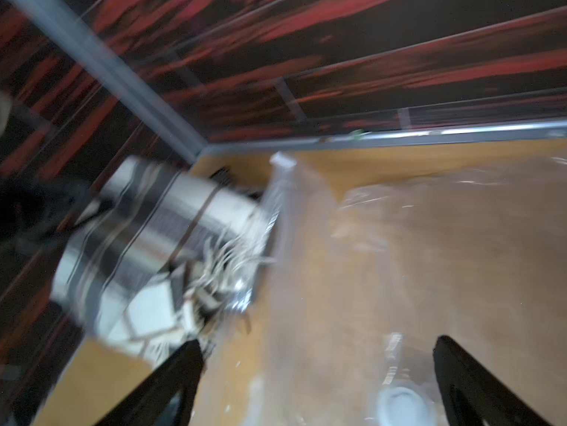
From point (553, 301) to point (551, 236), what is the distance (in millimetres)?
75

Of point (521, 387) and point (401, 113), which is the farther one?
point (401, 113)

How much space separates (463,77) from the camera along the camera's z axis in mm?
348

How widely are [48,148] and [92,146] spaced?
7.7 cm

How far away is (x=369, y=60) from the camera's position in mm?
387

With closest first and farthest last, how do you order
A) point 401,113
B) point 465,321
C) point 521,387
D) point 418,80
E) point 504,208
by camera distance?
point 521,387 → point 465,321 → point 504,208 → point 418,80 → point 401,113

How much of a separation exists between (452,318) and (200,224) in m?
0.368

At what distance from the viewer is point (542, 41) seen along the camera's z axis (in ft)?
0.894

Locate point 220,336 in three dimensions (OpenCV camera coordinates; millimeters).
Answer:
(-104, 195, 439)

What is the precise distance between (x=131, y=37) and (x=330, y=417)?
727 millimetres

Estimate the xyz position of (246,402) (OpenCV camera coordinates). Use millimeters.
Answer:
(-51, 250, 365)

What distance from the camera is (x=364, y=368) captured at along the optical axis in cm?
30.9

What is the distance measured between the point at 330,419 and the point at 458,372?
0.957ft

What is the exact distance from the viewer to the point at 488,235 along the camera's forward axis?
30.6cm

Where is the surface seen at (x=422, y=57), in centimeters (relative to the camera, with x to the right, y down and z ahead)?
(20.9, -21.6, 35.1)

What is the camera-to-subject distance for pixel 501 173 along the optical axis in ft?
1.101

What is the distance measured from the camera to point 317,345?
0.352 meters

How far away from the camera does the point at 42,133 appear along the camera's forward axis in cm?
59.2

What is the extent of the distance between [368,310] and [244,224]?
0.216 m

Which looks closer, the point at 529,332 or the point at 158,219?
the point at 529,332

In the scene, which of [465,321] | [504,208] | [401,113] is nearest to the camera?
[465,321]

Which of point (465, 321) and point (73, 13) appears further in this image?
point (73, 13)

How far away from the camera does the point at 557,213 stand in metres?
0.279
